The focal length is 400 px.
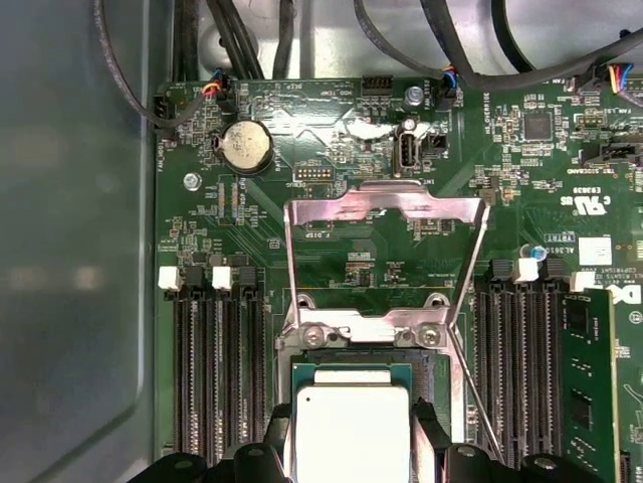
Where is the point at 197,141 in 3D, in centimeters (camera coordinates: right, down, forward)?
(-5.2, -4.5, 17.0)

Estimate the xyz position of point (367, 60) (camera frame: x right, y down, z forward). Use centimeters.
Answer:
(2.2, -8.6, 18.3)

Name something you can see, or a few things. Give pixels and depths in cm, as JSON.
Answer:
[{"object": "green board", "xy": [332, 258], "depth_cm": 16.6}]

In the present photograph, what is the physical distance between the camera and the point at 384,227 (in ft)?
0.55

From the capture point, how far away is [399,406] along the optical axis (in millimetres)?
107

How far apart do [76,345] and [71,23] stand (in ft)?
0.32

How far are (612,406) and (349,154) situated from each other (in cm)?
13.0

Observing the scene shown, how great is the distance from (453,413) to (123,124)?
172 millimetres

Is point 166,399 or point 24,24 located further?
point 166,399

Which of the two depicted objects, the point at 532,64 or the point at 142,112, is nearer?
the point at 142,112

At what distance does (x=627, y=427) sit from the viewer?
0.530 feet

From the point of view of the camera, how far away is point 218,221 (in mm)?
168

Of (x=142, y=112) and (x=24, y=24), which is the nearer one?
(x=24, y=24)

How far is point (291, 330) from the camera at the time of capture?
163 mm

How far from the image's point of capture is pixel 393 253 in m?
0.17

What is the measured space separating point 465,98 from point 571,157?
0.167 ft

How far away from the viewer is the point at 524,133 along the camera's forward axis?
0.17 m

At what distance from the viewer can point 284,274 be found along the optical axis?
6.55 inches
